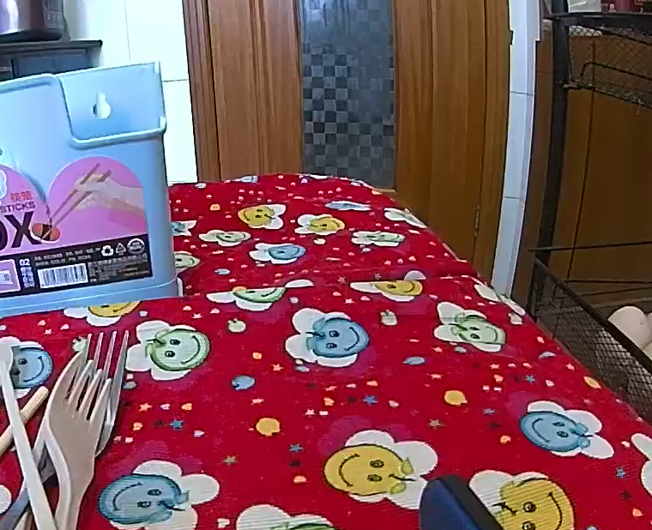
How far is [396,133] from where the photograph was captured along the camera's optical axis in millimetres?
1406

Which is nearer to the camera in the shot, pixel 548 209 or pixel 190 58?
pixel 548 209

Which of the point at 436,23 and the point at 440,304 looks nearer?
the point at 440,304

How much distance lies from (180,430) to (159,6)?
1407 millimetres

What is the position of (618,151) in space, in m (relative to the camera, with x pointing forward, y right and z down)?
(0.817, 0.528, -0.209)

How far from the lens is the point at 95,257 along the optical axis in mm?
253

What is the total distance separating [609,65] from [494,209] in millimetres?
676

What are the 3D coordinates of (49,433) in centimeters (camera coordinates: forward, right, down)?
(14.4, -8.7, 5.3)

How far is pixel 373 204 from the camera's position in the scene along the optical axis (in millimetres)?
460

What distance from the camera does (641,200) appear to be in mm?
761

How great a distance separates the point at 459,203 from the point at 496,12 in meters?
0.549

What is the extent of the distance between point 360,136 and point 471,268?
1.136 metres

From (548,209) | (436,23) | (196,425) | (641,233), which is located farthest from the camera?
(436,23)

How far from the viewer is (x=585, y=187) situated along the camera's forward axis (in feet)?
3.108

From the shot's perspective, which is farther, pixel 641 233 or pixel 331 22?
pixel 331 22

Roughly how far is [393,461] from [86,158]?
0.194 meters

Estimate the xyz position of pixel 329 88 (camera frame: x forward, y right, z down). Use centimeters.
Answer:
(137.4, 2.4, -47.4)

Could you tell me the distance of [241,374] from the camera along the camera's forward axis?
0.215 meters

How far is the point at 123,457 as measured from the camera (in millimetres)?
169

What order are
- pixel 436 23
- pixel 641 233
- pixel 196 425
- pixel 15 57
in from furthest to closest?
pixel 436 23
pixel 15 57
pixel 641 233
pixel 196 425

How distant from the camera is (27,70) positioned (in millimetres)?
1010

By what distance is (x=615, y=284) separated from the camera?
2.755ft

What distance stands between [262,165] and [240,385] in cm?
130.0
